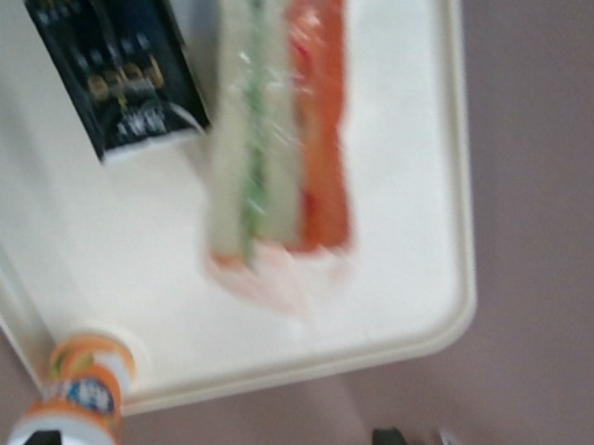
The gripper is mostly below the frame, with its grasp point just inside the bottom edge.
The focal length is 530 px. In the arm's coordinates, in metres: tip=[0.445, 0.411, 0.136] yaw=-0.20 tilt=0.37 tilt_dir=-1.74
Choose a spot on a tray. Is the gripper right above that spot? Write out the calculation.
Tray: pixel (400, 285)
Going straight down, the gripper lands at: (233, 220)
Gap right in the image: about 0.095 m
Gap up in the image: about -0.046 m
Image right, in the arm's axes = (cos(yaw), sin(yaw)) = (cos(-0.20), sin(-0.20)) = (0.980, -0.199)
Image up, in the arm's axes = (-sin(yaw), cos(yaw)) = (0.199, 0.980)
Move = gap right * image right + gap up * image up = 0.095 * (0.980, -0.199) + (-0.046) * (0.199, 0.980) = (0.084, -0.064) m
Goal = tip + move = (0.445, 0.411) + (0.084, -0.064) = (0.529, 0.347) m
Length of the move = sqrt(0.084^2 + (-0.064)^2) = 0.106 m
Lined up (within 0.02 m)? 0.106 >= 0.02, so no
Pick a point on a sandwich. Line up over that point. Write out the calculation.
Sandwich: pixel (277, 104)
Going straight down, the gripper lands at: (233, 220)
Gap right in the image: about 0.021 m
Gap up in the image: about 0.075 m
Image right, in the arm's axes = (cos(yaw), sin(yaw)) = (cos(-0.20), sin(-0.20)) = (0.980, -0.199)
Image up, in the arm's axes = (-sin(yaw), cos(yaw)) = (0.199, 0.980)
Move = gap right * image right + gap up * image up = 0.021 * (0.980, -0.199) + 0.075 * (0.199, 0.980) = (0.036, 0.069) m
Goal = tip + move = (0.445, 0.411) + (0.036, 0.069) = (0.481, 0.480) m
Length of the move = sqrt(0.036^2 + 0.069^2) = 0.078 m
Already lined up (within 0.02 m)? 0.078 >= 0.02, so no
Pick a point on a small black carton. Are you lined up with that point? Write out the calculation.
Small black carton: pixel (116, 55)
Going straight down, the gripper lands at: (233, 220)
Gap right in the image: about -0.043 m
Gap up in the image: about 0.090 m
Image right, in the arm's axes = (cos(yaw), sin(yaw)) = (cos(-0.20), sin(-0.20)) = (0.980, -0.199)
Image up, in the arm's axes = (-sin(yaw), cos(yaw)) = (0.199, 0.980)
Move = gap right * image right + gap up * image up = -0.043 * (0.980, -0.199) + 0.090 * (0.199, 0.980) = (-0.024, 0.097) m
Goal = tip + move = (0.445, 0.411) + (-0.024, 0.097) = (0.421, 0.508) m
Length of the move = sqrt((-0.024)^2 + 0.097^2) = 0.100 m
Lined up (within 0.02 m)? 0.100 >= 0.02, so no
